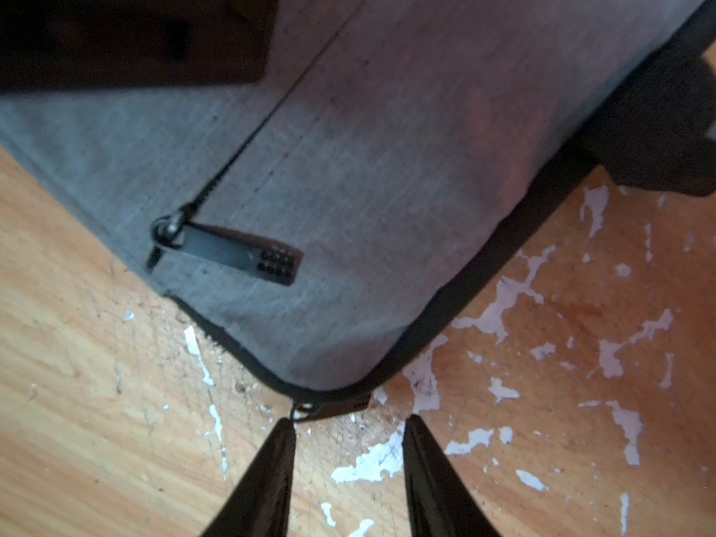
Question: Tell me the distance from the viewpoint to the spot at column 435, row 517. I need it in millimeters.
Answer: About 66 mm from the camera.

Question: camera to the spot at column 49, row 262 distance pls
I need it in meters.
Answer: I'd say 0.108 m.

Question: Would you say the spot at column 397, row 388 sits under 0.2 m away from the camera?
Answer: Yes

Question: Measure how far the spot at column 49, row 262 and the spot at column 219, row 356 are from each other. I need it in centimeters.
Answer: About 6.9 cm apart.

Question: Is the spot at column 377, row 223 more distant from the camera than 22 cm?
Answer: No

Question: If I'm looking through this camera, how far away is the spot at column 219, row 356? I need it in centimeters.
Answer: 11.6 cm.

